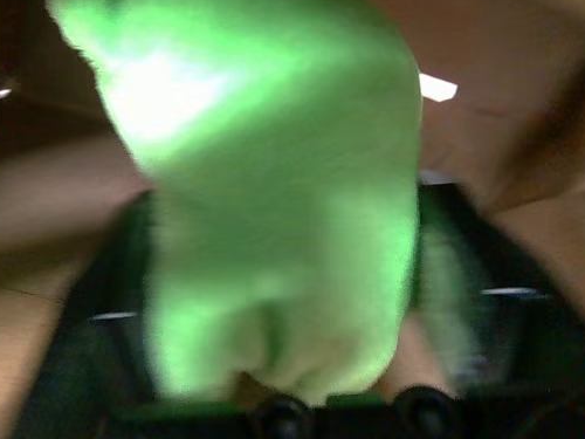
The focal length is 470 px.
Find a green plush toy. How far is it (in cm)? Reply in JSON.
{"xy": [268, 182], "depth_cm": 7.2}
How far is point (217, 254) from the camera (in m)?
0.072
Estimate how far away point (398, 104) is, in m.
0.077
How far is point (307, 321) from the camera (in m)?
0.072
